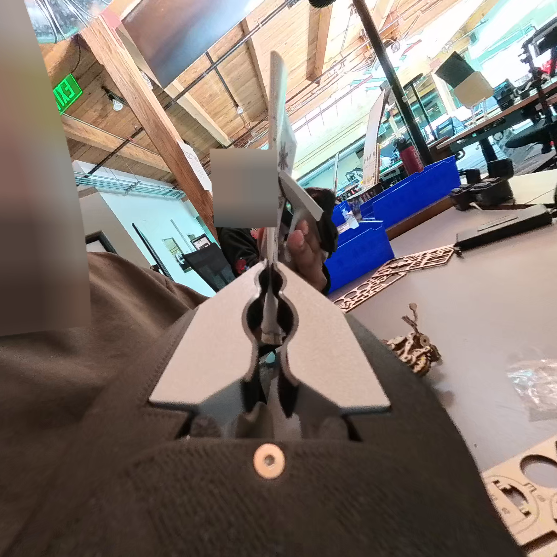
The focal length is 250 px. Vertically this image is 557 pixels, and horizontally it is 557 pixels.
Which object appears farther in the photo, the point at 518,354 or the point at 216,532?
the point at 518,354

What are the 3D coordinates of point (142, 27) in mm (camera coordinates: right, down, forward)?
(-1067, -1945, 2011)

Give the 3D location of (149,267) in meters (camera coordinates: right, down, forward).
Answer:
(-2.087, -0.161, 4.019)

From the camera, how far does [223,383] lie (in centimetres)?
6.7

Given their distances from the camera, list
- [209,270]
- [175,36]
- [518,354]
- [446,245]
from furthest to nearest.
[175,36], [209,270], [446,245], [518,354]

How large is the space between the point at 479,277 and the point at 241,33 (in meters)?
4.646

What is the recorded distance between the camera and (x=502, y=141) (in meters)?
2.794

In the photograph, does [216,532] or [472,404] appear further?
[472,404]

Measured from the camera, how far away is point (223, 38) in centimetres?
343.2

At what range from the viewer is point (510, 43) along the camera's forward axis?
14.222 feet

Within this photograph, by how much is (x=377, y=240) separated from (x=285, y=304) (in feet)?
2.079

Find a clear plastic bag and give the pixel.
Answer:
(544, 386)

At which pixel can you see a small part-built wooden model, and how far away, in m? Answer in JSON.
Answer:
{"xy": [416, 350], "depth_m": 0.281}

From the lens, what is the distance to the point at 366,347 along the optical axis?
8.1 cm

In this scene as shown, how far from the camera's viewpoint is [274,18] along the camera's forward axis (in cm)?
366.1

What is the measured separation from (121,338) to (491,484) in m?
0.361

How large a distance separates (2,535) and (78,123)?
4.420m

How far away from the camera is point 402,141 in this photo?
180.67 inches

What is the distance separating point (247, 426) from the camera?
0.325 meters
